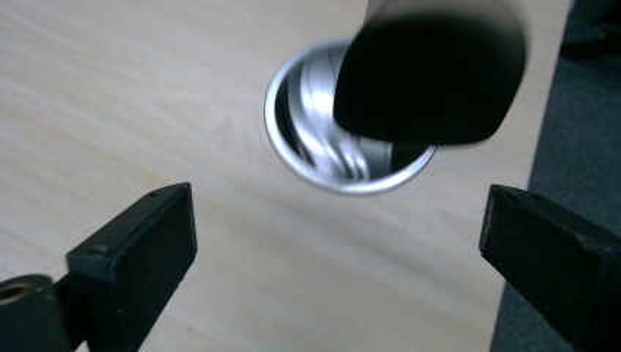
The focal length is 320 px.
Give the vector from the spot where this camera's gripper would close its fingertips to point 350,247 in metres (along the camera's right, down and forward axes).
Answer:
(0.021, 0.042, 0.116)

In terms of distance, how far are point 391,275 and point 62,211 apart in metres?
0.242

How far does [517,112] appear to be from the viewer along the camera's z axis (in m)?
0.271

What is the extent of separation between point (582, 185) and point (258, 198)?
1119mm

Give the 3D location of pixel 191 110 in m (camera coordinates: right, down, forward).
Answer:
(-0.097, -0.055, 0.262)

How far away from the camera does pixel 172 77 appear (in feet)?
0.898

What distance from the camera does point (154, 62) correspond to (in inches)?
10.99

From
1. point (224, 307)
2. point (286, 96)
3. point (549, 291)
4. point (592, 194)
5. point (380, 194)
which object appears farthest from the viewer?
point (592, 194)

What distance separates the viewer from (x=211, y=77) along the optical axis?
27.4cm

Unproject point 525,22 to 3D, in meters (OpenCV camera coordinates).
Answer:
(0.206, -0.147, 0.301)

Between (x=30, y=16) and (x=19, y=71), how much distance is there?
60 millimetres

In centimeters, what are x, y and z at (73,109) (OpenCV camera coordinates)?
(-19.5, -5.6, 26.1)

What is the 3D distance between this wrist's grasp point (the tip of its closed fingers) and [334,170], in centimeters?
13.2

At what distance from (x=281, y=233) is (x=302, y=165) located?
5.4 cm

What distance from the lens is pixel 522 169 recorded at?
0.253 meters

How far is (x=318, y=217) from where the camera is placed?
23.4 centimetres

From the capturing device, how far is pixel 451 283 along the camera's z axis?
22.2 centimetres

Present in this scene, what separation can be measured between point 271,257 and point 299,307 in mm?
38

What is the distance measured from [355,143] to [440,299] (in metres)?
0.128

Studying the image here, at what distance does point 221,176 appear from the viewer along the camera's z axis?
24.2 centimetres

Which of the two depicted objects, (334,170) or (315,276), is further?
(334,170)

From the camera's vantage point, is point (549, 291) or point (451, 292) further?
point (451, 292)

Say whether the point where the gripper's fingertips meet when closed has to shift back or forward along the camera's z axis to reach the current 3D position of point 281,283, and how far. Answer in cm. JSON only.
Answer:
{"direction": "forward", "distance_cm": 10.6}

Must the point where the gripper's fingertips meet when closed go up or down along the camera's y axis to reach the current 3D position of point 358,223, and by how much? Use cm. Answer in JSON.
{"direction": "down", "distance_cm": 2.6}

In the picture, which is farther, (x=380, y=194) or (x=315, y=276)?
(x=380, y=194)

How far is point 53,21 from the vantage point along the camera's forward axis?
292 millimetres

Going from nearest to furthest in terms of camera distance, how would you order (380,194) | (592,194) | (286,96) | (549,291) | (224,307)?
(549,291), (224,307), (380,194), (286,96), (592,194)
